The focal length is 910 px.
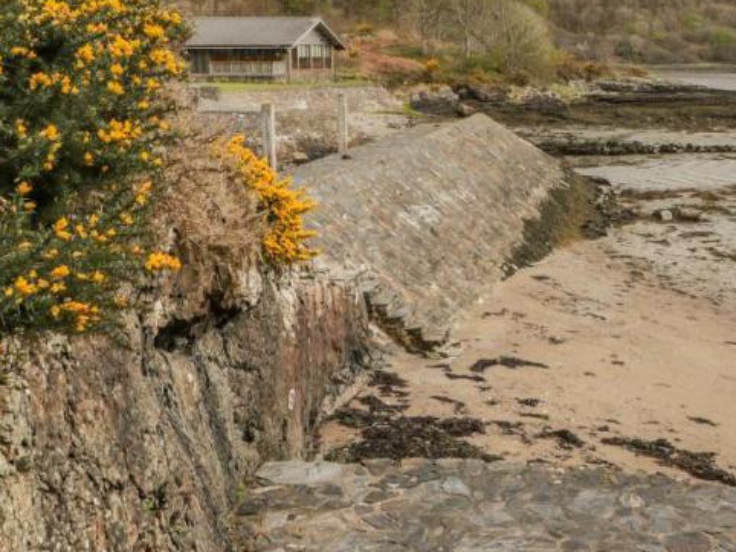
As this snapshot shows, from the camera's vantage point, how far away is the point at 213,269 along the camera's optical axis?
7.18m

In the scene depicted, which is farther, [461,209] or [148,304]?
[461,209]

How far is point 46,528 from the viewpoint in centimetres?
424

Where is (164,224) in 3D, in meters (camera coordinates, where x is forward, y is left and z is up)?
(6.52, 1.29, 0.37)

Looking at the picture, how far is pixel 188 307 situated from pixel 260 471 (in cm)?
210

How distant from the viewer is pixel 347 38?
66.2 m

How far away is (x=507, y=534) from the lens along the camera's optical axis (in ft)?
24.0

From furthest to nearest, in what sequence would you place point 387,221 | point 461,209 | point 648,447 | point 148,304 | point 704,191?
point 704,191
point 461,209
point 387,221
point 648,447
point 148,304

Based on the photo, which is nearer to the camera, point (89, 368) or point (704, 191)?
point (89, 368)

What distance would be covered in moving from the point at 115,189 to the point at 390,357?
7724mm

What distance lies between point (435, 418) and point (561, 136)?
3711 centimetres

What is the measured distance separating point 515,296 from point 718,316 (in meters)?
4.08

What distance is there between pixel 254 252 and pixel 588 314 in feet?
31.1

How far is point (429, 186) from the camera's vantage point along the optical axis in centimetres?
1936

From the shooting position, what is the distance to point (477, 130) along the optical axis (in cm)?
2650

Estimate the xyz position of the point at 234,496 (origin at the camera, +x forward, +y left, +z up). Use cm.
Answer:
(762, 94, -164)

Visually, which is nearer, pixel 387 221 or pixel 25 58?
pixel 25 58

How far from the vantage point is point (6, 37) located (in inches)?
196

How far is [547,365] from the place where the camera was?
12959 mm

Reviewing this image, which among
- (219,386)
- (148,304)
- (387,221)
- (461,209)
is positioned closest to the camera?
(148,304)

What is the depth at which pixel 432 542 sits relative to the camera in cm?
727

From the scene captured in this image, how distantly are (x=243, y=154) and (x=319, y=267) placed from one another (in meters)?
4.07

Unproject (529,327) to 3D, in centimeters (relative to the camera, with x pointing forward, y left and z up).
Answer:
(1489, -263, -84)
